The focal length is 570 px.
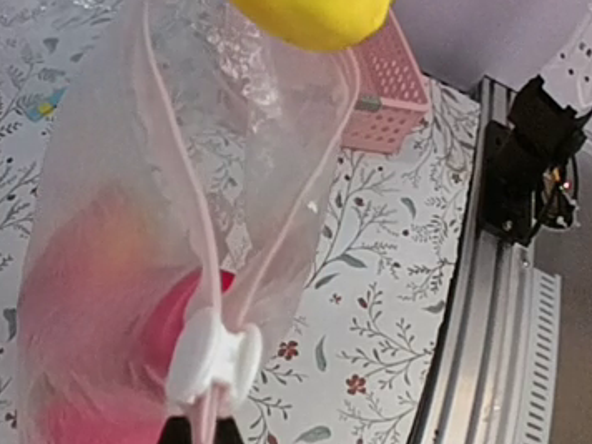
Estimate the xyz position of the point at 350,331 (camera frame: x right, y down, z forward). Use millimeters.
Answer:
(47, 94, 480)

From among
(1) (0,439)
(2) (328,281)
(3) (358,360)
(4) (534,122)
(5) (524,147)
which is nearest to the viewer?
(1) (0,439)

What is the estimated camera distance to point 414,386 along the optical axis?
46.5 cm

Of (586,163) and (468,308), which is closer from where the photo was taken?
(468,308)

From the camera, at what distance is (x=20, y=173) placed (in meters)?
0.47

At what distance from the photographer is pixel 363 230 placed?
0.56m

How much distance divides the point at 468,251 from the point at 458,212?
5.3 cm

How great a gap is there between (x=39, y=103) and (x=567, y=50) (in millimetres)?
541

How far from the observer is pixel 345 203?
1.863 feet

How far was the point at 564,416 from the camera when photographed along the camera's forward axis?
19.20 inches

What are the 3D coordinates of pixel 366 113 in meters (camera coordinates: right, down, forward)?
(0.072, -0.107, 0.562)

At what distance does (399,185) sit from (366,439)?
0.28 m

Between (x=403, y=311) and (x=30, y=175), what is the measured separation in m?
0.36

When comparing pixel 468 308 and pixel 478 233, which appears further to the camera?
pixel 478 233

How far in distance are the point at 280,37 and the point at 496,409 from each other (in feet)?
1.42

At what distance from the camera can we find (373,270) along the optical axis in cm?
52.8

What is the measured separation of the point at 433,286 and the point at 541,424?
171 mm

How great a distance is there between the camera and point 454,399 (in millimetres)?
468

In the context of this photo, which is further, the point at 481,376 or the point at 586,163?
the point at 586,163

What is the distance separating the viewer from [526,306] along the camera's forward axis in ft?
1.83

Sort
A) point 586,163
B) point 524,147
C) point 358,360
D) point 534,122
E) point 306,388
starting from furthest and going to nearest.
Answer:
point 586,163 → point 524,147 → point 534,122 → point 358,360 → point 306,388

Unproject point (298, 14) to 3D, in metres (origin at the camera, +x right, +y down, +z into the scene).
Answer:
(0.002, -0.052, 0.137)

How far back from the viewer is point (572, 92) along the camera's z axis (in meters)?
0.52
